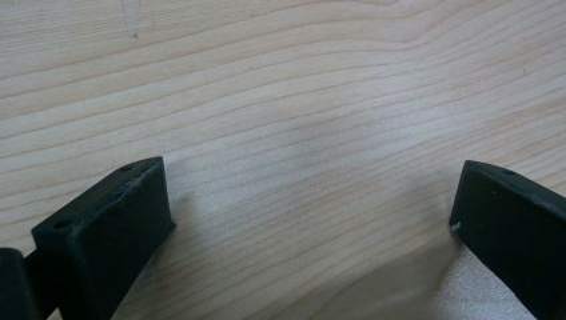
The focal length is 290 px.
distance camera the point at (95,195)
approximately 0.066 m
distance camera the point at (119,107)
approximately 0.127 m
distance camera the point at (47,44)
approximately 0.138 m
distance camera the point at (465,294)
approximately 0.108 m
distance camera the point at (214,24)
approximately 0.147 m
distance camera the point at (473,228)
approximately 0.086 m
